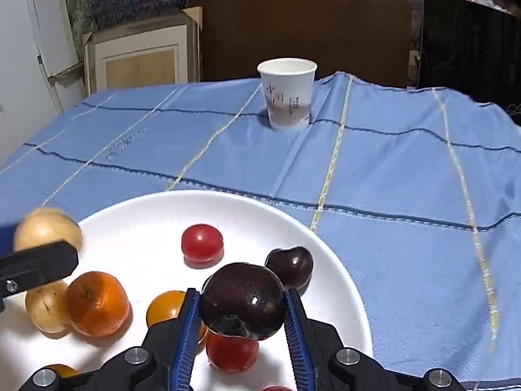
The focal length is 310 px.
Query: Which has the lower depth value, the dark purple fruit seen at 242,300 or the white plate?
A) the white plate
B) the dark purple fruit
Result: B
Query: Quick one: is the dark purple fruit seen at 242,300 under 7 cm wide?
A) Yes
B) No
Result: A
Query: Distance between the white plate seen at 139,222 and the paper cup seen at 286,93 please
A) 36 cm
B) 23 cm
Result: B
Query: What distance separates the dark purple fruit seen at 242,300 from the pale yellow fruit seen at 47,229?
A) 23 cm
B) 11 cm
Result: B
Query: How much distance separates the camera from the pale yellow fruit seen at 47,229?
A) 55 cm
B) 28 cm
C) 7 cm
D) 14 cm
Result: D
